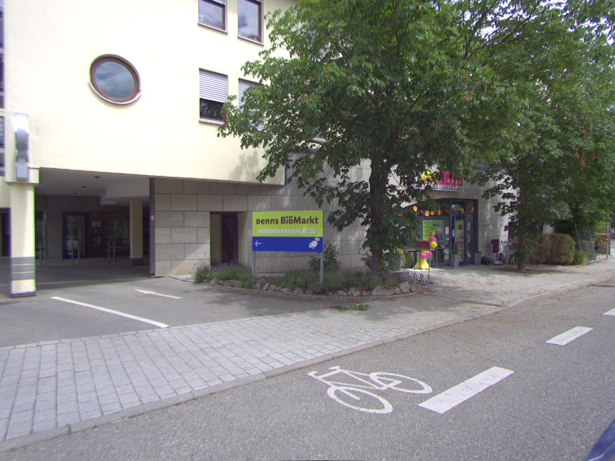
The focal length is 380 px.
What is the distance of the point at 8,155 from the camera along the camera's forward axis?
8.88 metres

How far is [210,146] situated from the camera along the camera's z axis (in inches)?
454

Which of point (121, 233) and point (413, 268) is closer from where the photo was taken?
point (413, 268)

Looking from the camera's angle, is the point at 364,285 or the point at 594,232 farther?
the point at 594,232

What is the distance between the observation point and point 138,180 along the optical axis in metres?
13.1

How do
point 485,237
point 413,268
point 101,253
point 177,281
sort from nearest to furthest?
point 177,281 → point 413,268 → point 485,237 → point 101,253

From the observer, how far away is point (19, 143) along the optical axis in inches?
318

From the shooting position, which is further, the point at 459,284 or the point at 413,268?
the point at 413,268

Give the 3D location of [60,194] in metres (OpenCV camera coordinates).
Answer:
(-12.06, -1.70, 19.17)

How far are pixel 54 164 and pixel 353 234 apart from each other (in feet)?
30.0

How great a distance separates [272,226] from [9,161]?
6.07 meters

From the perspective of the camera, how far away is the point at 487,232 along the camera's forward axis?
17438 mm

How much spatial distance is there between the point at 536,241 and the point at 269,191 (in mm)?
12515

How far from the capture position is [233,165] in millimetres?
11978

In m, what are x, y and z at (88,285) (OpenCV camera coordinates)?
(-6.11, 1.48, 10.95)

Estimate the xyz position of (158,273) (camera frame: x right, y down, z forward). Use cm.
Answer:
(-465, 130, 1218)

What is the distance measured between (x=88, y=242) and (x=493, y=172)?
66.8ft

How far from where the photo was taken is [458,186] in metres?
15.9

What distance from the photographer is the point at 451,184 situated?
15742 millimetres

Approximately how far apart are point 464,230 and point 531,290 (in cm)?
715

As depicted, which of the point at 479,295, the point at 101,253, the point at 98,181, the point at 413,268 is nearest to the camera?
the point at 479,295

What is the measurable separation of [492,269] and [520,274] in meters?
1.32

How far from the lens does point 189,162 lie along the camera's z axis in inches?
441
